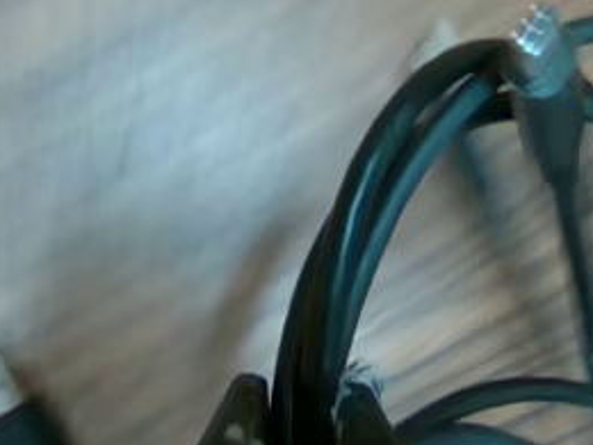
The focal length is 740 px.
> What's the length of the vector from pixel (502,274) to pixel (208,76) in cm?
9.7
> Please tell me the depth of pixel (158,106) as seen from the camera. Give it in cm.
19.2
> If I'm looking through this camera, how far away is pixel (502,274) in cm?
20.6
> Give me the range from the camera to pixel (249,190). Give it in cm.
19.5
